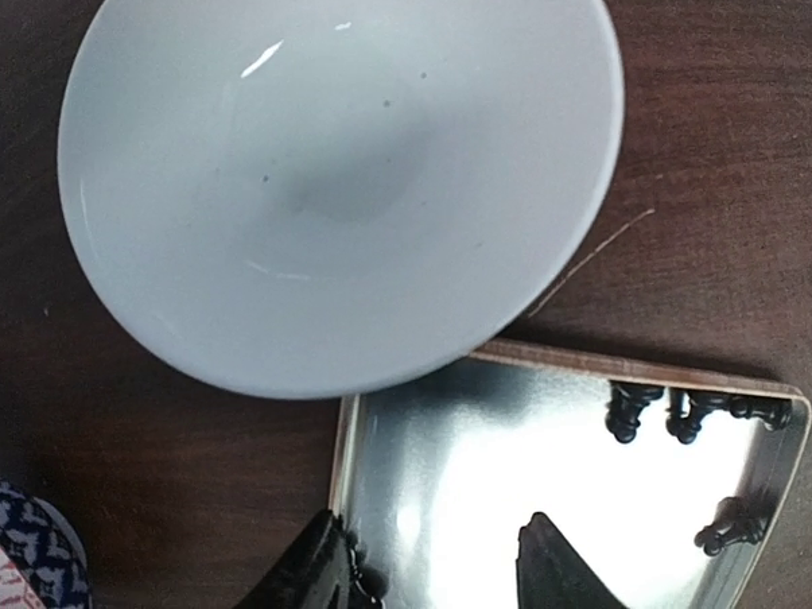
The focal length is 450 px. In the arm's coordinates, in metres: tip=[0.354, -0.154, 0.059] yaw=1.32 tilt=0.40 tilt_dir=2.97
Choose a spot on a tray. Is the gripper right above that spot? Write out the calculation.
Tray: pixel (449, 460)
Where the gripper would land: (436, 456)
Offset right in the image ≈ 0.003 m
Offset up in the image ≈ -0.001 m
Image right, in the arm's axes = (cos(yaw), sin(yaw)) = (cos(1.32), sin(1.32)) = (0.248, 0.969)
Image up, in the arm's axes = (-sin(yaw), cos(yaw)) = (-0.969, 0.248)
Move = offset right × image right + offset up × image up = 0.003 × (0.248, 0.969) + (-0.001) × (-0.969, 0.248) = (0.002, 0.003) m
Goal = tip + move = (0.354, -0.154) + (0.002, 0.003) = (0.356, -0.151) m
Length of the move = √(0.002² + 0.003²) = 0.004 m
Lined up (within 0.02 m)? 0.004 < 0.02, so yes
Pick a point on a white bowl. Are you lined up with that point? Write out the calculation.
White bowl: pixel (331, 167)
Where the gripper would land: (436, 456)
Offset right in the image ≈ -0.031 m
Offset up in the image ≈ 0.090 m
Image right, in the arm's axes = (cos(yaw), sin(yaw)) = (cos(1.32), sin(1.32)) = (0.248, 0.969)
Image up, in the arm's axes = (-sin(yaw), cos(yaw)) = (-0.969, 0.248)
Move = offset right × image right + offset up × image up = -0.031 × (0.248, 0.969) + 0.090 × (-0.969, 0.248) = (-0.095, -0.008) m
Goal = tip + move = (0.354, -0.154) + (-0.095, -0.008) = (0.259, -0.162) m
Length of the move = √((-0.095)² + (-0.008)²) = 0.095 m
Lined up (within 0.02 m)? 0.095 ≥ 0.02, so no
